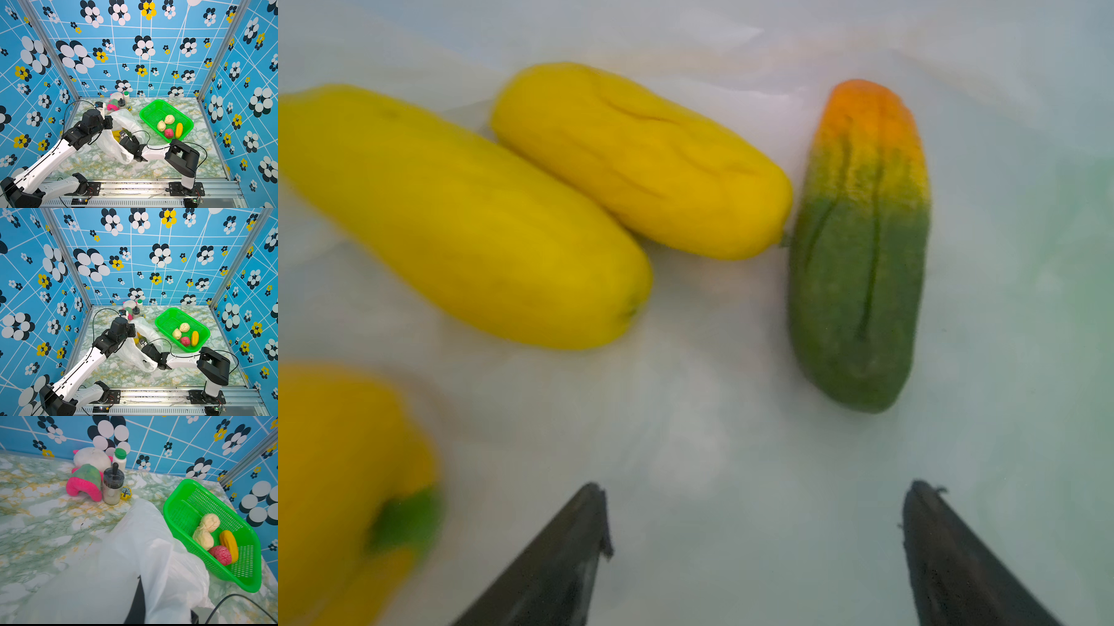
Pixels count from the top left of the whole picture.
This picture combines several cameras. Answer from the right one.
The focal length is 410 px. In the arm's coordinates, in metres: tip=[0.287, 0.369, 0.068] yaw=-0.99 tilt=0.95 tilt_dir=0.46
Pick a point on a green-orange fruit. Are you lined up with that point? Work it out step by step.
Green-orange fruit: pixel (858, 255)
Where the gripper would land if lowered vertically: (715, 503)
Gap right in the image ≈ 0.047 m
Gap up in the image ≈ 0.079 m
Image right, in the arm's axes = (cos(yaw), sin(yaw)) = (cos(-0.99), sin(-0.99)) = (0.549, -0.836)
Image up, in the arm's axes = (-sin(yaw), cos(yaw)) = (0.836, 0.549)
Move = gap right * image right + gap up * image up = 0.047 * (0.549, -0.836) + 0.079 * (0.836, 0.549) = (0.092, 0.004) m
New position = tip + move = (0.287, 0.369) + (0.092, 0.004) = (0.379, 0.373) m
Distance to move = sqrt(0.092^2 + 0.004^2) = 0.092 m
Lined up (within 0.02 m)? 0.092 >= 0.02, so no
